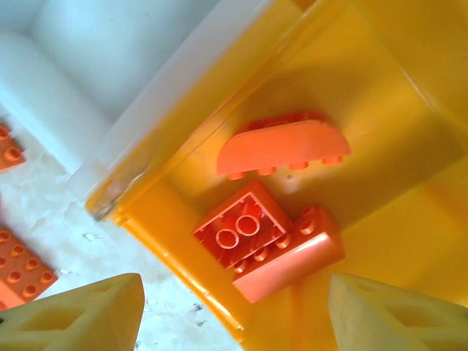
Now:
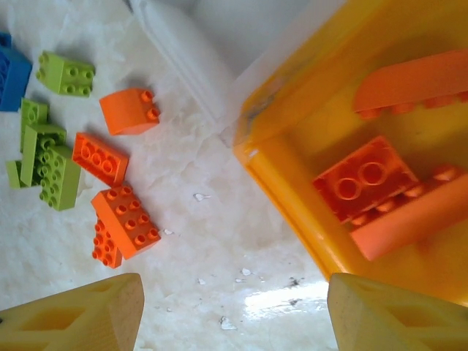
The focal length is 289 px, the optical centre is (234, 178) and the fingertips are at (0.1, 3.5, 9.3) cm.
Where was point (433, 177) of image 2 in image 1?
[299, 230]
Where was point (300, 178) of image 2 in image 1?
[180, 232]
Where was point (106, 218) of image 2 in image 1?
out of view
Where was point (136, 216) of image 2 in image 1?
[21, 264]
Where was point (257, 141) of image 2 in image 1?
[127, 206]
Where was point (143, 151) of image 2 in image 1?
[14, 192]
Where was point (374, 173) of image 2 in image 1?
[249, 224]
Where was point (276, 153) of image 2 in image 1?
[152, 210]
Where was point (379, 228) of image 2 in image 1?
[256, 277]
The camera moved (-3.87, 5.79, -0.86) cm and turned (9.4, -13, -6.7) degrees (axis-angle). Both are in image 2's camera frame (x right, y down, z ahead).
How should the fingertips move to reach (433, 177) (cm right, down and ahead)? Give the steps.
Same point in image 1: (299, 230)
Lens distortion: small
Without the rotation = (299, 230) rotated by (-9.4, 13, 6.7) degrees = (368, 300)
Parallax in y = 300 − 177 = 123 px
Pixels from centre = 300 − 178 = 122 px
Depth = (focal length × move down − pixels from centre × move ahead) ÷ parallax = (289 × 5.79 − 122 × (-0.86)) ÷ 123 = (1673.31 − (-104.92)) ÷ 123 = 1778.23 ÷ 123 = 14.5 cm
Right of the camera ≈ 10.2 cm
Down from the camera ≈ -0.1 cm
From the fingertips = (right, down, depth) − fingertips = (10.2, -0.1, 14.5) − (0.1, 3.5, 9.3) = (10.1, -3.6, 5.2) cm
Would the fingertips close on that exact spot? no
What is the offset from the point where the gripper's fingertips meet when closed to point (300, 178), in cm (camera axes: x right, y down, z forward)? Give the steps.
Same point in image 1: (180, 232)
Lens distortion: small
Without the rotation = (180, 232) rotated by (-9.4, 13, 6.7) degrees = (236, 279)
Parallax in y = 279 − 178 = 101 px
Pixels from centre = 279 − 178 = 101 px
Depth = (focal length × move down − pixels from centre × move ahead) ÷ parallax = (289 × 5.79 − 101 × (-0.86)) ÷ 101 = (1673.31 − (-86.86)) ÷ 101 = 1760.17 ÷ 101 = 17.4 cm
Right of the camera = (x − centre x) × depth ÷ focal length = (300 − 234) × 17.4 ÷ 289 = 4.0 cm
Down from the camera = (y − centre y) × depth ÷ focal length = (178 − 178) × 17.4 ÷ 289 = 0.0 cm
From the fingertips = (right, down, depth) − fingertips = (4.0, 0.0, 17.4) − (0.1, 3.5, 9.3) = (3.9, -3.5, 8.1) cm
Would the fingertips close on that exact spot? no
